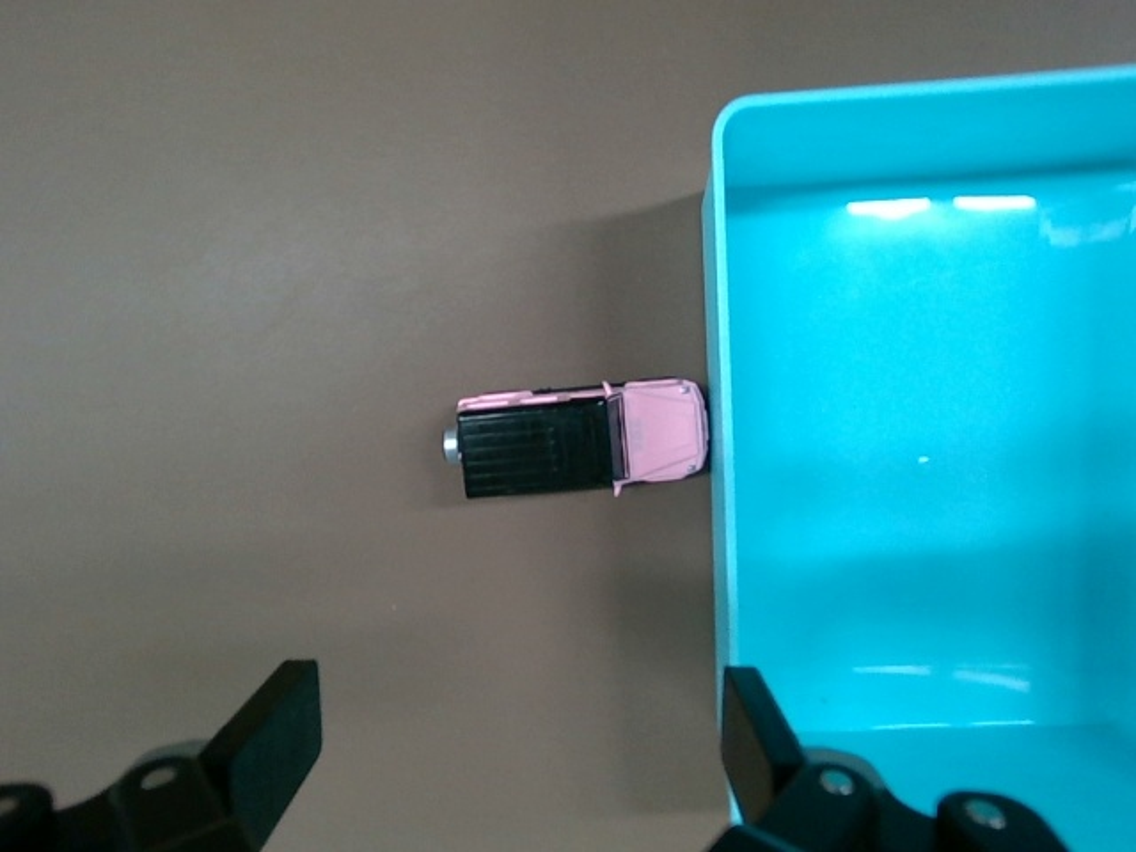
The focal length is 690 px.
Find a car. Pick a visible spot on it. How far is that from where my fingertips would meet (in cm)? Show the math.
Where the fingertips would meet: pixel (527, 678), depth: about 16.4 cm
Car: pixel (600, 435), depth: about 33.4 cm
Ahead = object depth - fingertip depth = 33.4 - 16.4 = 17.0 cm
Right of the fingertips: about 2.5 cm
Down from the fingertips: about -5.6 cm
Total distance = sqrt(ahead^2 + right^2 + down^2) = sqrt(17.0^2 + 2.5^2 + (-5.6)^2) = 18.1 cm
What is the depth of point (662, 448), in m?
0.340
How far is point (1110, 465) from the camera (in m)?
0.358
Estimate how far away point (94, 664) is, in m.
0.399
